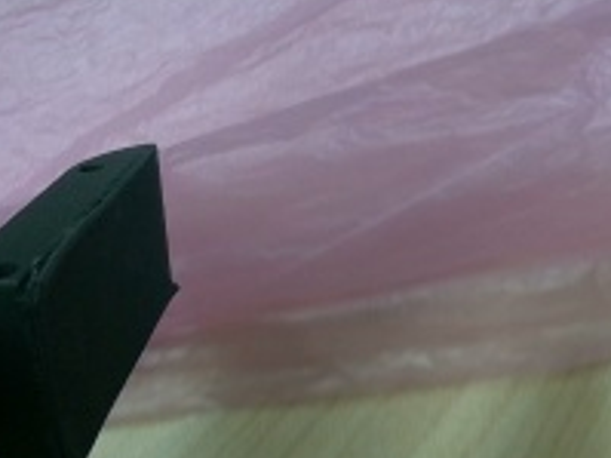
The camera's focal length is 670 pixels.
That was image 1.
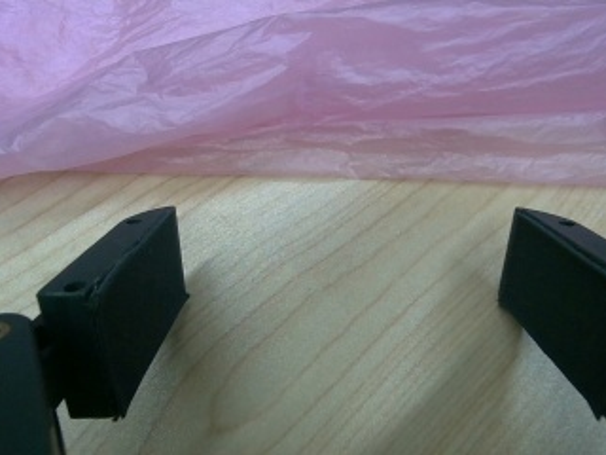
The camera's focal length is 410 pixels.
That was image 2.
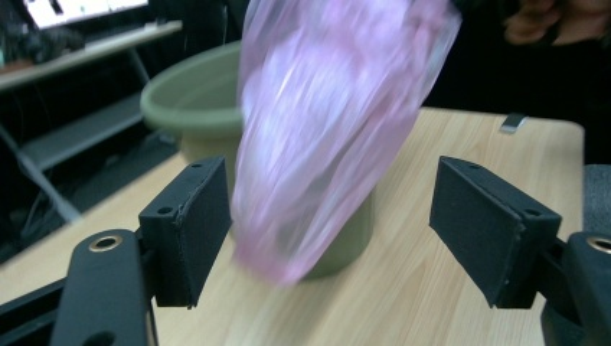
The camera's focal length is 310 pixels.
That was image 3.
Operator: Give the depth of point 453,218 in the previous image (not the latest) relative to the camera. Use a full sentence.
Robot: In camera coordinates, point 453,218 in the previous image (not the latest) has a depth of 0.111 m.
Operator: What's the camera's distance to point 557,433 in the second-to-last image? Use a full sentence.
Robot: Looking through the camera, point 557,433 in the second-to-last image is about 0.088 m away.
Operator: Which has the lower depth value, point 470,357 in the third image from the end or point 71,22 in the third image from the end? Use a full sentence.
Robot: Between point 71,22 in the third image from the end and point 470,357 in the third image from the end, the nearer to the camera turns out to be point 470,357 in the third image from the end.
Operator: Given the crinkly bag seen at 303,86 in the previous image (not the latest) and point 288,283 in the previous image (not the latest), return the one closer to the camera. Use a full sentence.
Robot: Of the crinkly bag seen at 303,86 in the previous image (not the latest) and point 288,283 in the previous image (not the latest), the lower depth value goes to point 288,283 in the previous image (not the latest).
